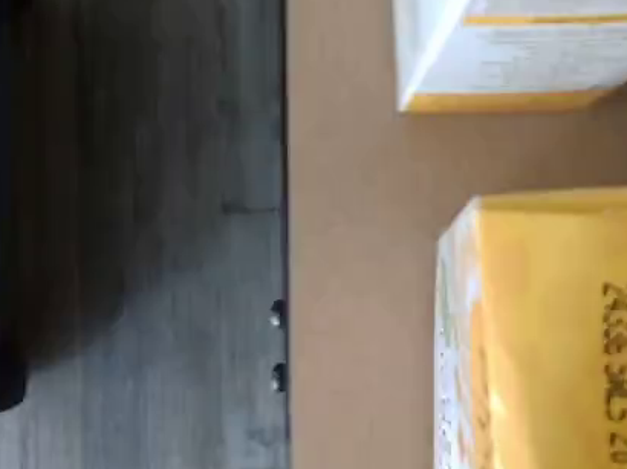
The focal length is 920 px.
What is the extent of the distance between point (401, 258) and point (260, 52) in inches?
30.15

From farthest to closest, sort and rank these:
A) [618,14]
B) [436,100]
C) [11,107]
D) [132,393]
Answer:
1. [132,393]
2. [11,107]
3. [436,100]
4. [618,14]

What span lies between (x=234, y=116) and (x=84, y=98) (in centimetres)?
15.4

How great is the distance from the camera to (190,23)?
0.985 metres

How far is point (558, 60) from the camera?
0.189m

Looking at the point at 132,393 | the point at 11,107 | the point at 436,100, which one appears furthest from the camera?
the point at 132,393

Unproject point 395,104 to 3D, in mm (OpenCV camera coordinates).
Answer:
(22, -36, 251)

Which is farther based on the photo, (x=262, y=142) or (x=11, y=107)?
(x=262, y=142)

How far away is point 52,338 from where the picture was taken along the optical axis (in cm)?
96.6

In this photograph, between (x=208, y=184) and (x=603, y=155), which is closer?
(x=603, y=155)

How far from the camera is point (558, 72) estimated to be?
202 mm

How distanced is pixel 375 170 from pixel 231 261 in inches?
28.74

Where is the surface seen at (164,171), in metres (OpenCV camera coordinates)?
(-0.155, -0.066, 0.976)

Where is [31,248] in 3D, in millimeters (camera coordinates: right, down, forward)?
(-285, 13, 971)

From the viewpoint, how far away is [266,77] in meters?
0.983

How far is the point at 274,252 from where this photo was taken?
97.3 cm

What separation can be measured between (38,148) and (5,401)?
279 millimetres

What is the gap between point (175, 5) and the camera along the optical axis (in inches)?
38.83

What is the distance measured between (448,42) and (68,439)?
86.8 centimetres

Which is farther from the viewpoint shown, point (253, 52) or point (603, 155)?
point (253, 52)

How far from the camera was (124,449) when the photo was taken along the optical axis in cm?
96.1

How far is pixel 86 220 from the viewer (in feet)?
3.191

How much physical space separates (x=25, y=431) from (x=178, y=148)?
0.321 meters
